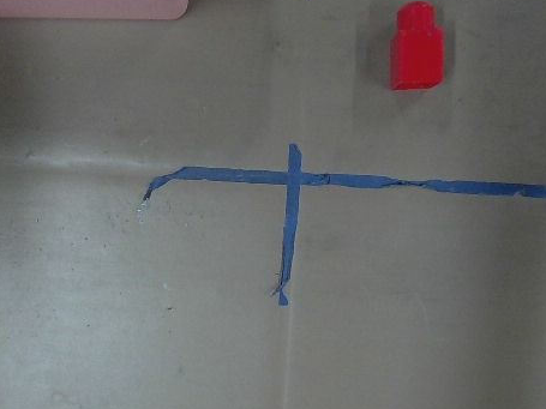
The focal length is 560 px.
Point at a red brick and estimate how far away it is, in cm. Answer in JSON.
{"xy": [415, 46], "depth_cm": 39.6}
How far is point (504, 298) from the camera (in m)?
0.452
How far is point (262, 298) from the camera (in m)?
0.453
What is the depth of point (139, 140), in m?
0.434
